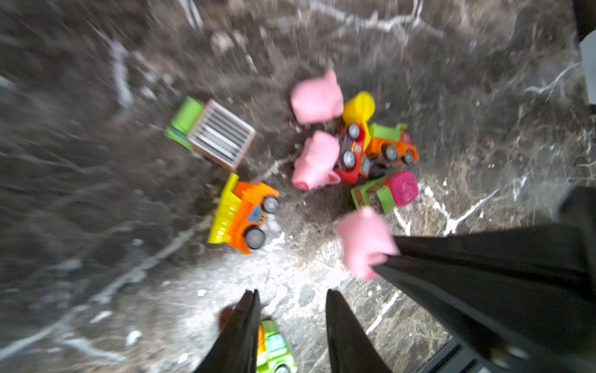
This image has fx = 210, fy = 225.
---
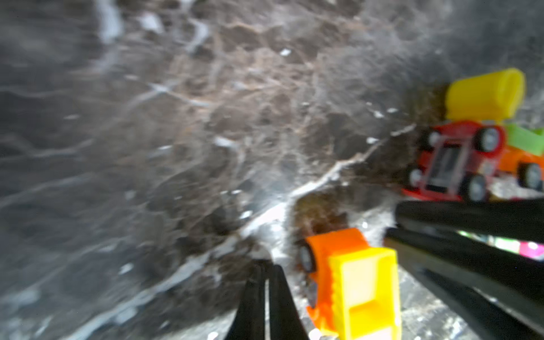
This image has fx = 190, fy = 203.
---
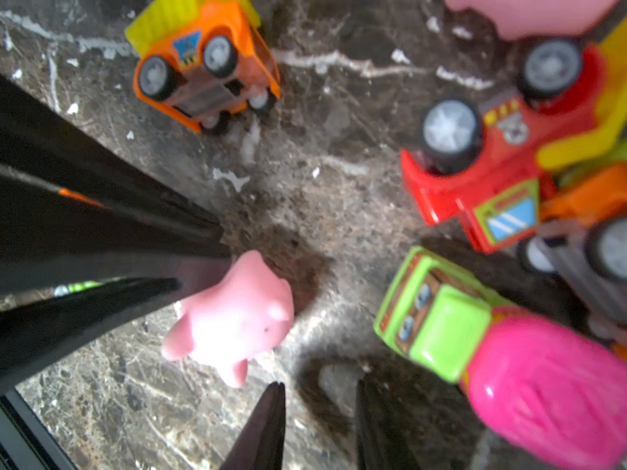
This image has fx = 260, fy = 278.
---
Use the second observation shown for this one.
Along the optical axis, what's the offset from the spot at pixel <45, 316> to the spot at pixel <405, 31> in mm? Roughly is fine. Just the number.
23
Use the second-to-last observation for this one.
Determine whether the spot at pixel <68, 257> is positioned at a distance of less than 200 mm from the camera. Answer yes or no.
Yes.
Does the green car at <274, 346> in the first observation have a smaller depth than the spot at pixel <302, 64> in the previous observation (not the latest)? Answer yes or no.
No.
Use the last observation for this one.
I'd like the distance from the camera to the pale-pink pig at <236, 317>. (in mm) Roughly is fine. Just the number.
80
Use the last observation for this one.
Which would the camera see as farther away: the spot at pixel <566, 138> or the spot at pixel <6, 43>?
spot at pixel <6, 43>
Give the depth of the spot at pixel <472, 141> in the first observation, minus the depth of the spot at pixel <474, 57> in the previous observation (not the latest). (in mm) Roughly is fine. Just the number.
145
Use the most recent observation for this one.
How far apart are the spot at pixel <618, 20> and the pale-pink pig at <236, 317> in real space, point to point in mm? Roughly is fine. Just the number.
134
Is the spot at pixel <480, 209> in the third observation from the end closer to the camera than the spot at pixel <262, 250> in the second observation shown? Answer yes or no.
No.
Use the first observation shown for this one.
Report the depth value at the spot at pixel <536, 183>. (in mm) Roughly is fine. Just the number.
309
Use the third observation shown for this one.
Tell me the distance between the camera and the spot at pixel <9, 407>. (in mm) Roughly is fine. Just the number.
167
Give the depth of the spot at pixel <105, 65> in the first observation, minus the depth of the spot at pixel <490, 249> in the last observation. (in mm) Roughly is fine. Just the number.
68
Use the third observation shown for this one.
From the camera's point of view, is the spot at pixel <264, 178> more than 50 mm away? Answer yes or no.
Yes.
